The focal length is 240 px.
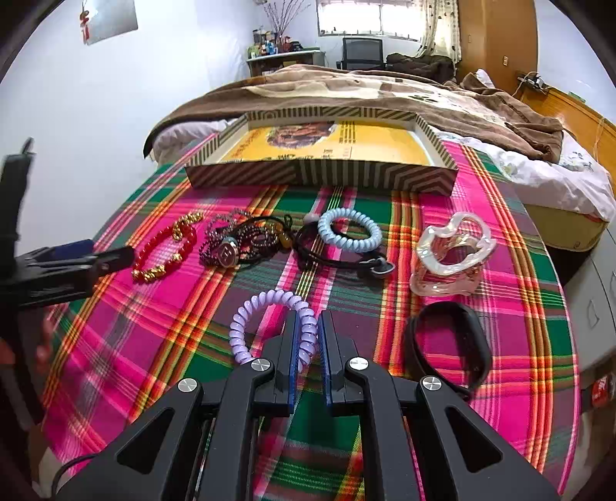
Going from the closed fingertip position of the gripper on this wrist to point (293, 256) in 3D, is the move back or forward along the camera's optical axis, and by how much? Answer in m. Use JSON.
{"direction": "forward", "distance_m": 0.059}

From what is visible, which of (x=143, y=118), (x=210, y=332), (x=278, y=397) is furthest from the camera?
(x=143, y=118)

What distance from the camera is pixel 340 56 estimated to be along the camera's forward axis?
1.844m

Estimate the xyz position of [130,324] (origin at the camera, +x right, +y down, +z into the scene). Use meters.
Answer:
(-0.149, 0.055, 0.155)

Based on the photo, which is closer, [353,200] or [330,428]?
[330,428]

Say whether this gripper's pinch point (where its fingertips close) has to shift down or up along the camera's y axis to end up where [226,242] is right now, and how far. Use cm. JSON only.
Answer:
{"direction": "up", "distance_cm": 4.9}

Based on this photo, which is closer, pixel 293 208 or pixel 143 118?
pixel 293 208

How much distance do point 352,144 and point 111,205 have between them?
1.376 meters

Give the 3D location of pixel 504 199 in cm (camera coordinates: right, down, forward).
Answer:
(25.7, -7.7, 21.9)

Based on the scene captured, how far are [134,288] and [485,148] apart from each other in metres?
0.754

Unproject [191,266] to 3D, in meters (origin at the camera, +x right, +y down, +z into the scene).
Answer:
(-0.101, 0.006, 0.192)

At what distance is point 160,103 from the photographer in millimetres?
1109

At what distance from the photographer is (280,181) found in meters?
0.254

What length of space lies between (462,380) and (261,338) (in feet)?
0.436

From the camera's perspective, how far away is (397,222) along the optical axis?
0.203 meters

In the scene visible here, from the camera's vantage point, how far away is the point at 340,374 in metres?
0.075

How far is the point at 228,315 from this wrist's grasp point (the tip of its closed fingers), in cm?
6.3

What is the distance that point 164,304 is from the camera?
16.7 centimetres

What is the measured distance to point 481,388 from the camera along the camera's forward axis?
10.2 centimetres

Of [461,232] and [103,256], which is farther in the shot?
[461,232]

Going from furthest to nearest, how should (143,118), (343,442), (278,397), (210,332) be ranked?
(143,118)
(210,332)
(343,442)
(278,397)

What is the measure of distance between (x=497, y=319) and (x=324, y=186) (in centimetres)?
21.0

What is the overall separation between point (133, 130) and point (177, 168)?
1.228m

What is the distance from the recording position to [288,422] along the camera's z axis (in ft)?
0.357

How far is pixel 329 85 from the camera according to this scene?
0.817 metres

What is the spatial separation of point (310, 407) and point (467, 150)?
436mm

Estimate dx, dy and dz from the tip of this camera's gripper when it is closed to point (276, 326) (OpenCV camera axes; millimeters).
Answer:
(-20, 8, 21)
